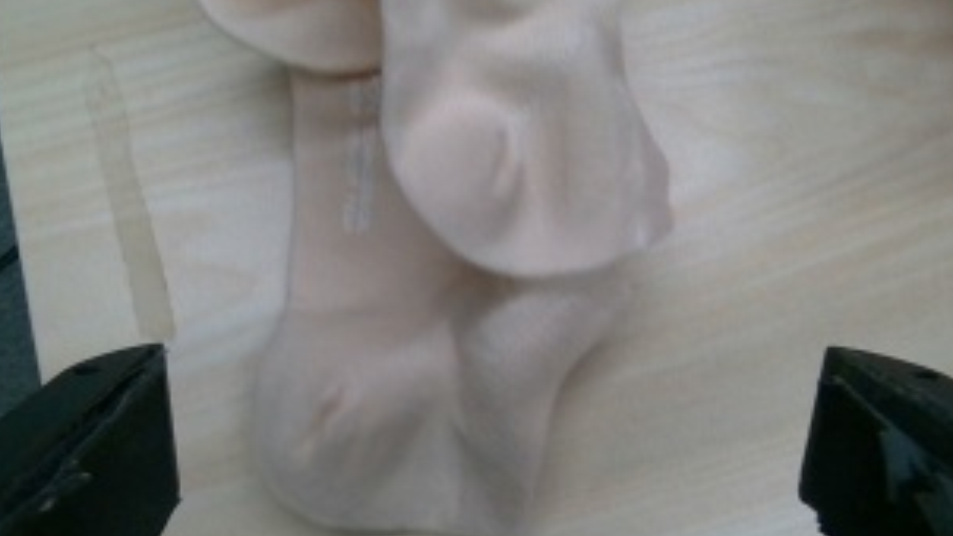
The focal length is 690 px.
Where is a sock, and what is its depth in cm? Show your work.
Pixel: (424, 351)
Opposite edges: (287, 295), (603, 333)
Span in the image = sqrt((603 - 287)**2 + (333 - 295)**2) = 318 px
Physical span ~ 8.3 cm
Distance = focal length * physical span / span in the image = 690 * 8.3 / 318 = 18.0 cm
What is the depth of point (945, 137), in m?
0.184
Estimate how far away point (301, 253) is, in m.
0.182
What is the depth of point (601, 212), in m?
0.181
